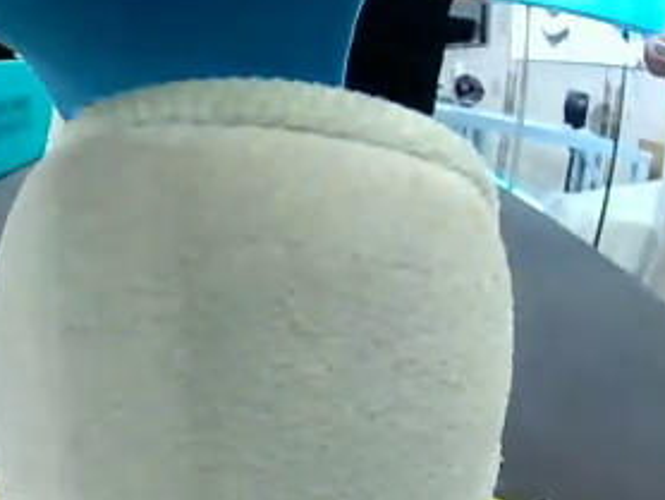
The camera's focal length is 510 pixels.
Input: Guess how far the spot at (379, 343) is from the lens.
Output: 45 millimeters
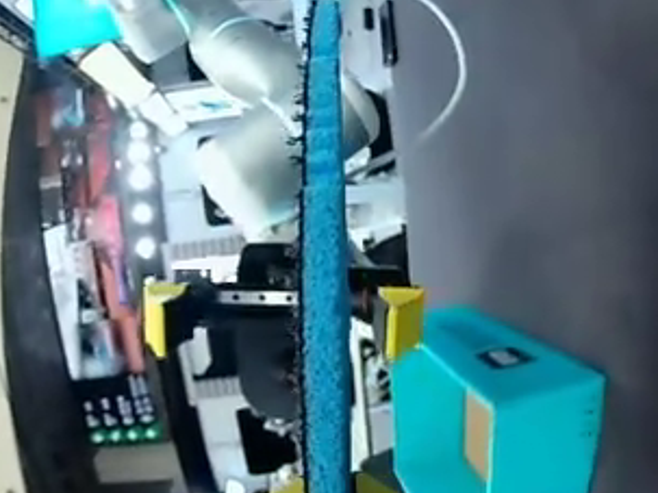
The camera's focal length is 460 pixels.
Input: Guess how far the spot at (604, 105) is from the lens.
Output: 367 millimeters
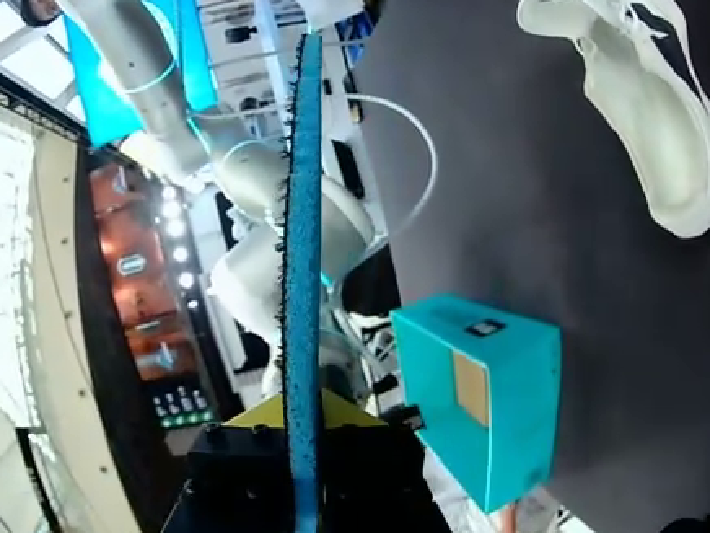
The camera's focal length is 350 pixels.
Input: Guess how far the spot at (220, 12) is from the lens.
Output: 2705 millimeters
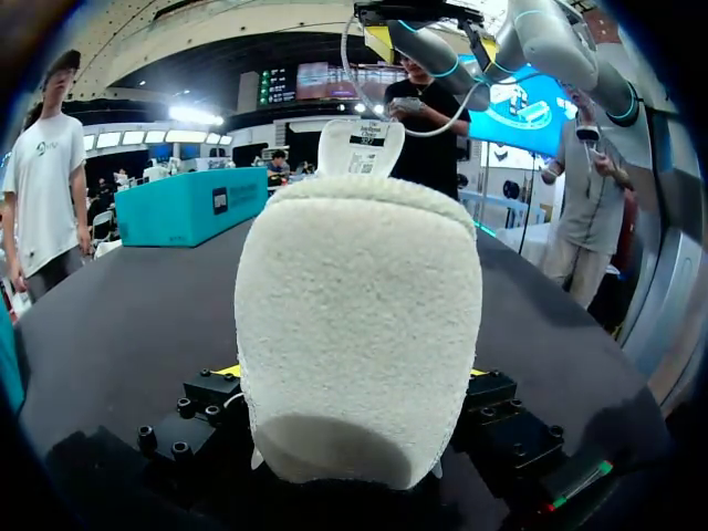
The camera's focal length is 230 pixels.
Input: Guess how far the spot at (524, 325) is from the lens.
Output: 192 millimeters
